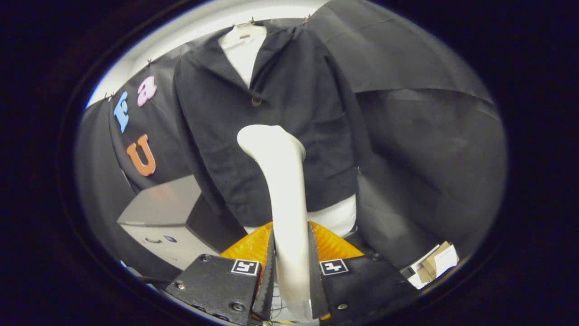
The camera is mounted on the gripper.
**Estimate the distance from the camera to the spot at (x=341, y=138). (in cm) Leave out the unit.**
31.3

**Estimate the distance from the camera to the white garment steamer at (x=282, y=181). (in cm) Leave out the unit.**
12.9

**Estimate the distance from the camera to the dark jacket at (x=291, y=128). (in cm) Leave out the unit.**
27.8

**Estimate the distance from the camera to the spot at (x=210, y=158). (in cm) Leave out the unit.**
27.3

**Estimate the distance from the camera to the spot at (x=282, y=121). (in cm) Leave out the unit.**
26.8

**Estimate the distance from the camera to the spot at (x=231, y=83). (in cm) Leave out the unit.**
21.6

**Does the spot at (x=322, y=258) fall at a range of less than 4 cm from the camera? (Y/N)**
N

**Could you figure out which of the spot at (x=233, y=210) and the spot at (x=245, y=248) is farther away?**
spot at (x=233, y=210)

